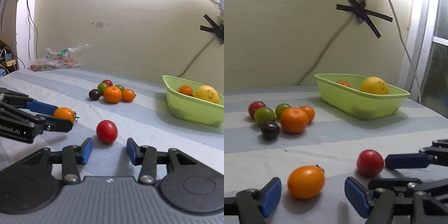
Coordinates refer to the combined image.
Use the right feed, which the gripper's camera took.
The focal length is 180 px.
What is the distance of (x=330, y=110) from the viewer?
0.37 m

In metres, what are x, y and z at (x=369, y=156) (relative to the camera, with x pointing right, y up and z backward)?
(0.036, -0.046, -0.190)

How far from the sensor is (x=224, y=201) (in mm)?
77

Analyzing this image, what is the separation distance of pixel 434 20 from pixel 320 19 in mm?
467

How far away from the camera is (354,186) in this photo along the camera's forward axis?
0.13 meters

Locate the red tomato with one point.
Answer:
[370,163]

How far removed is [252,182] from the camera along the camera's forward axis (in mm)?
157

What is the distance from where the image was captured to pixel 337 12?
1.678 feet

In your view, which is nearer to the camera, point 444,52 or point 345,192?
point 345,192

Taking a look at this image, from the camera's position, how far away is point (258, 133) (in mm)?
240

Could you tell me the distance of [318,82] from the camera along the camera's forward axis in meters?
0.40

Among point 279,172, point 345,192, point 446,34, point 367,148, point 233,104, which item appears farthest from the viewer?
point 446,34

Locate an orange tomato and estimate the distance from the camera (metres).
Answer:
(306, 182), 0.143 metres

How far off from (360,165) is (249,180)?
0.12 meters

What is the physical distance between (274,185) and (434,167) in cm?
22.9

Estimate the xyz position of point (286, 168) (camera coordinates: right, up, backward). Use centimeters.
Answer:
(-5.3, -6.0, -18.6)

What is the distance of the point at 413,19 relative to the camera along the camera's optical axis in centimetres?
64.9

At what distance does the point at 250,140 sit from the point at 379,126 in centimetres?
22.1

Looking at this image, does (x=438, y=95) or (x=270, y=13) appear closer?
(x=270, y=13)
